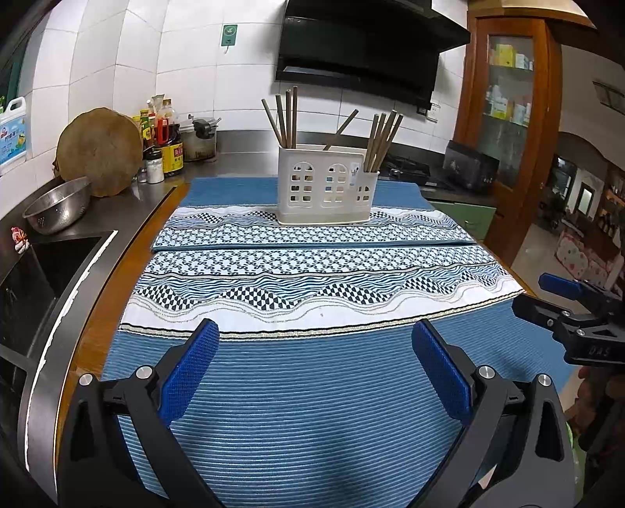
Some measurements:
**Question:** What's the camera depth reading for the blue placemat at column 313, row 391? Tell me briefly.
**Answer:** 19.7 cm or so.

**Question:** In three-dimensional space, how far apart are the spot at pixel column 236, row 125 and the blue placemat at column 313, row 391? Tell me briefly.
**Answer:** 121.3 cm

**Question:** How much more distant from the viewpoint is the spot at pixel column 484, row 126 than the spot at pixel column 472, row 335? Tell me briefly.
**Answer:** Estimated 83.2 cm.

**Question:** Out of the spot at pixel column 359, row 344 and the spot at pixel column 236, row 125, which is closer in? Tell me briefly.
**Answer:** Looks like the spot at pixel column 359, row 344.

